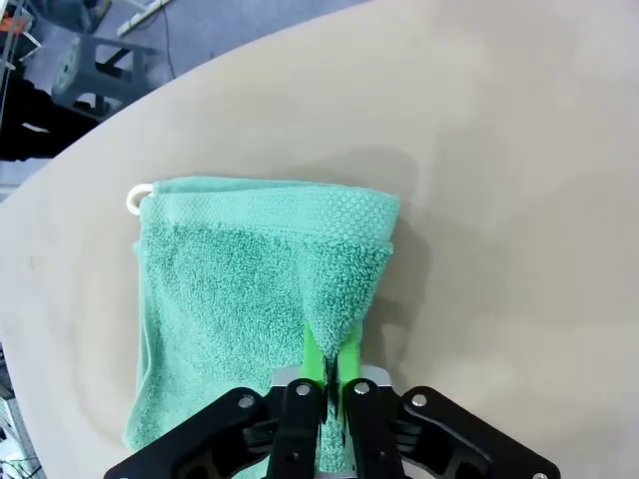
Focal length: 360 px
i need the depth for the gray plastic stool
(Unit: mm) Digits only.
1093

